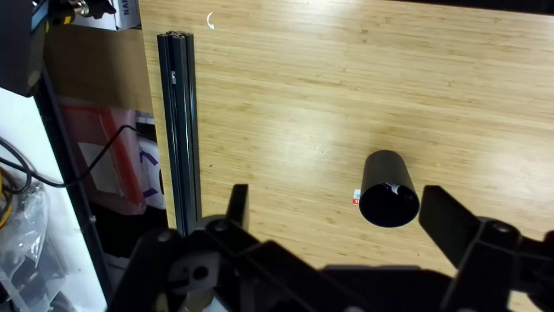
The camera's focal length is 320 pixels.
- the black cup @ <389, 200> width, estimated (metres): 0.086
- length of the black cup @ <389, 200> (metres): 0.133
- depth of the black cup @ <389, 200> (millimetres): 546
